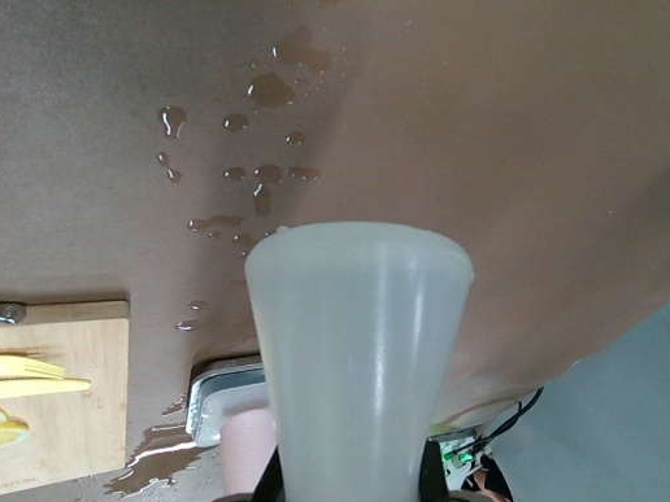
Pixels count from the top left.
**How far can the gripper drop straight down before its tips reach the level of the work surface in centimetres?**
I'd estimate 19.3 cm.

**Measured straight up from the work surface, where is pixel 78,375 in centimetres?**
Its height is 1.8 cm.

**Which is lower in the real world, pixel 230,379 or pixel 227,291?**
It's pixel 227,291.

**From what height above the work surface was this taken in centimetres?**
The camera is at 22.7 cm.

